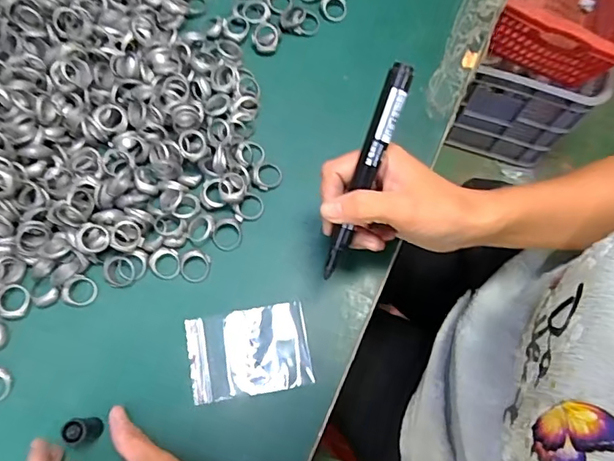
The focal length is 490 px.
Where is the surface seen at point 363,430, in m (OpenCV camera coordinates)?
(0.059, 0.208, 0.510)

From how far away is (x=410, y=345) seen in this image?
1.843ft

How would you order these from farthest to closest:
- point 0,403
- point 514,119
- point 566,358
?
point 514,119, point 0,403, point 566,358

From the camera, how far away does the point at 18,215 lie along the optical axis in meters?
0.36

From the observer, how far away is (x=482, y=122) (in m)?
1.10

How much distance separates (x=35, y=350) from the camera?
351 millimetres

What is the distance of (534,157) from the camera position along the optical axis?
1.16m

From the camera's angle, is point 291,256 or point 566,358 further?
point 291,256

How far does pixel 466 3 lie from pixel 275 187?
0.25m

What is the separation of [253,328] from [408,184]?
0.15 metres

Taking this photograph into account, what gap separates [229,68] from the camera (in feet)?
1.34

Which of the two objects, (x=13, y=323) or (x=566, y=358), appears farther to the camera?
(x=13, y=323)

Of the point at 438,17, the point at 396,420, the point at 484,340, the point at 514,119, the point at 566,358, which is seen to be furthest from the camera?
the point at 514,119

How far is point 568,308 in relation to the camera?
0.28 m

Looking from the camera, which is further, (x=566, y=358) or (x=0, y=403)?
(x=0, y=403)

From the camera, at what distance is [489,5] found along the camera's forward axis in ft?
1.44

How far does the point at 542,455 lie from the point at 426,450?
0.621 feet

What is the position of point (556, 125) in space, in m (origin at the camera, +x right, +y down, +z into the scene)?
(0.527, -0.221, 1.036)

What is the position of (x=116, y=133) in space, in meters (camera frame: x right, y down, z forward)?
(-0.153, -0.078, 0.392)

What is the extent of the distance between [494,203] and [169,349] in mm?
246

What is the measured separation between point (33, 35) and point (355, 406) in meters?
0.46

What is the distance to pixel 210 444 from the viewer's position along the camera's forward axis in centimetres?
33.1

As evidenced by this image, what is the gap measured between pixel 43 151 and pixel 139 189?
0.08 metres
